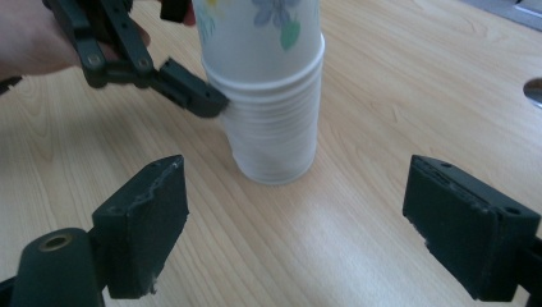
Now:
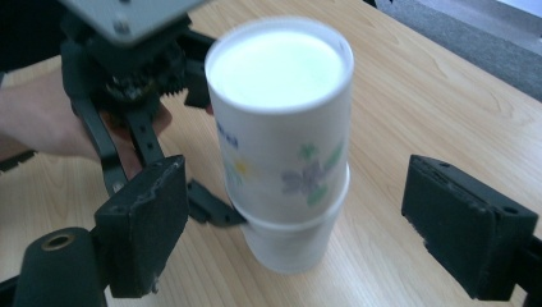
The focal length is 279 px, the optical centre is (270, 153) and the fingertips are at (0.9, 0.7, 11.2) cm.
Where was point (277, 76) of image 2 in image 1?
out of view
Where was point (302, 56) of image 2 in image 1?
out of view
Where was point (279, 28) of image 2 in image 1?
out of view
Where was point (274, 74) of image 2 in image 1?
out of view
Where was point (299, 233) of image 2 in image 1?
[280, 103]
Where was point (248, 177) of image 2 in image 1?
[219, 10]
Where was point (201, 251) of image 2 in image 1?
[188, 173]
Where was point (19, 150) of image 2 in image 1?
[1, 77]
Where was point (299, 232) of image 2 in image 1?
[280, 100]
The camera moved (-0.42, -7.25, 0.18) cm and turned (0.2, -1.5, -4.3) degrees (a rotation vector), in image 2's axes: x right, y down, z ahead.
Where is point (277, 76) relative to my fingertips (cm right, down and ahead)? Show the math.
In image 1: out of view, so can't triangulate
Depth ≈ 10.9 cm
Right of the camera = (x - centre x) · depth / focal length = (277 - 270) · 10.9 / 279 = 0.3 cm
Down from the camera = (y - centre y) · depth / focal length = (76 - 153) · 10.9 / 279 = -3.0 cm
Offset = (right, down, depth) - fingertips = (0.3, -3.0, 10.9) - (0.9, 0.7, 11.2) = (-0.6, -3.7, -0.3) cm
Between the fingers? no
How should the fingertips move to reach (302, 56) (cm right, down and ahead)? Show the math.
In image 1: out of view, so can't triangulate
Depth ≈ 11.5 cm
Right of the camera = (x - centre x) · depth / focal length = (302 - 270) · 11.5 / 279 = 1.3 cm
Down from the camera = (y - centre y) · depth / focal length = (56 - 153) · 11.5 / 279 = -4.0 cm
Offset = (right, down, depth) - fingertips = (1.3, -4.0, 11.5) - (0.9, 0.7, 11.2) = (0.4, -4.7, 0.3) cm
Between the fingers? no
